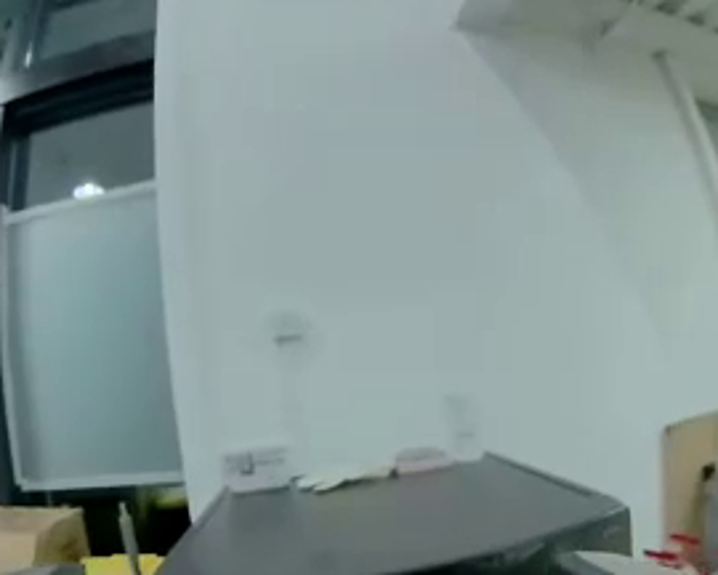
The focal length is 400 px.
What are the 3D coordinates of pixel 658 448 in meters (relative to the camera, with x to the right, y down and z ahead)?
(1.163, 0.558, 1.292)

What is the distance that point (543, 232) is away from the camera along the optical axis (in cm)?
139.0

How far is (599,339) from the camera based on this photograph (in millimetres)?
1340

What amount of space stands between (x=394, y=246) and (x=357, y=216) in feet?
0.488

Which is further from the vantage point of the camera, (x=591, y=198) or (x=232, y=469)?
(x=591, y=198)

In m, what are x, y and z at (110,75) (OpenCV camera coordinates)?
(-1.077, -1.004, 1.587)

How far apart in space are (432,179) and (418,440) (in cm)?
84.7

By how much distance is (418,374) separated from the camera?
121.2 cm

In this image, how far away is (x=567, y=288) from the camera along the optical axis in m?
1.359

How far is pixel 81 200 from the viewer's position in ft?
5.009

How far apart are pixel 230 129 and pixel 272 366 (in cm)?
80.3

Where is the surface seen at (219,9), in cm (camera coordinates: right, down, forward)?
(-50.9, -110.9, 142.8)

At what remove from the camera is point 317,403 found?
1.149 metres

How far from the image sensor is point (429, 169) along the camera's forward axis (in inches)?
54.08

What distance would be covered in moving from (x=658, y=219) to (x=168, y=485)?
225.2 centimetres

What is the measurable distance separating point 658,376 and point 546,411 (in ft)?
1.775

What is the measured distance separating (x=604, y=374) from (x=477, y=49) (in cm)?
131.3

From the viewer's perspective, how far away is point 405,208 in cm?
132.6

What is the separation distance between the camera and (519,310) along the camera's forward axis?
4.298 ft

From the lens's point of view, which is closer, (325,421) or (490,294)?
(325,421)

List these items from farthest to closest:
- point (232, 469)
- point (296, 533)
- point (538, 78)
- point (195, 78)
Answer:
point (538, 78) > point (195, 78) > point (232, 469) > point (296, 533)

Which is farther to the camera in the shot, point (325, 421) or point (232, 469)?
point (325, 421)

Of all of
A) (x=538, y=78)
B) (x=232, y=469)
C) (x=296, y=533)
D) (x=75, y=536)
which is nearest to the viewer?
(x=296, y=533)
